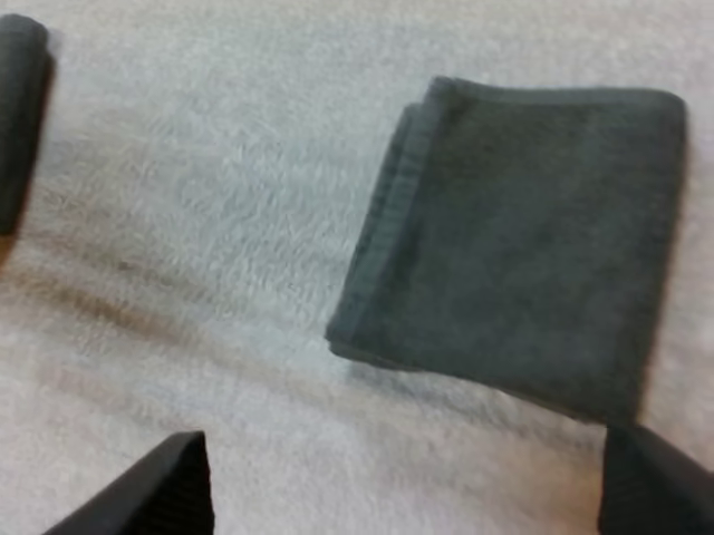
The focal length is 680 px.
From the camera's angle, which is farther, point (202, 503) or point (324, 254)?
point (324, 254)

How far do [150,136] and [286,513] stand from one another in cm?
20.6

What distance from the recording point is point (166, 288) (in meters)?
0.334

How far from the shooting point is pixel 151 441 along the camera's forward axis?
1.008 feet

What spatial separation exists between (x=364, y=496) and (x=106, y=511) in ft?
0.678

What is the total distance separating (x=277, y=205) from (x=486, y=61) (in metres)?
0.121

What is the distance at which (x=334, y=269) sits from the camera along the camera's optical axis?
311 mm

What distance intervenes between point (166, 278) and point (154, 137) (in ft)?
0.261

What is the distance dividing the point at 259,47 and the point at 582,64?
0.164m

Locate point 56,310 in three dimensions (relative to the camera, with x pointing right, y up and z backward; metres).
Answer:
(-0.157, -0.017, -0.349)

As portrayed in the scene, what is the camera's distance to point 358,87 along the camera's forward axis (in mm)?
337

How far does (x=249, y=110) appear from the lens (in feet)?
1.146

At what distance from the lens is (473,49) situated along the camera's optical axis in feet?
1.069

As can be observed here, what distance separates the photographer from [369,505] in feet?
0.904

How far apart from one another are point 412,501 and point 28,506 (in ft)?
0.594

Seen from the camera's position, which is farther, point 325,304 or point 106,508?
point 325,304

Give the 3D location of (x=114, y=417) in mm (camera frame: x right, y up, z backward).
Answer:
(-116, -65, -316)

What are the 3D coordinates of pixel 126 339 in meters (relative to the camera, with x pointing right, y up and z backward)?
(-0.116, -0.030, -0.331)

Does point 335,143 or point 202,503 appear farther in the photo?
point 335,143

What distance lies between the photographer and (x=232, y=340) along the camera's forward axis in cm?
31.5

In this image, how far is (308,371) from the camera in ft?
0.983
